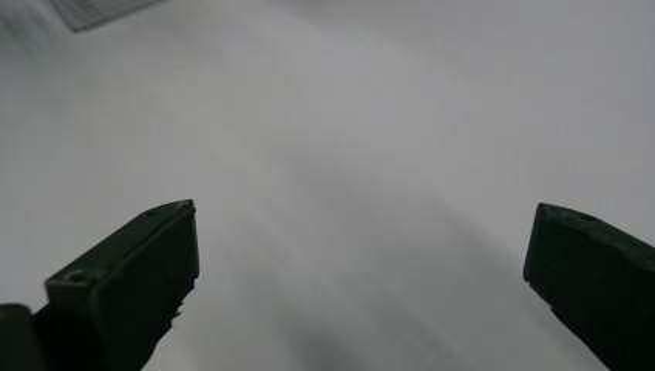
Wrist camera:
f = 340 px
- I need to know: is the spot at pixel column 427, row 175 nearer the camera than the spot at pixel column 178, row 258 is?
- no
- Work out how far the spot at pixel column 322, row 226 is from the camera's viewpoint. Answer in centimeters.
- 15.6 centimeters
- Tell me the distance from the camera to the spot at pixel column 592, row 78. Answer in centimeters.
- 21.1 centimeters
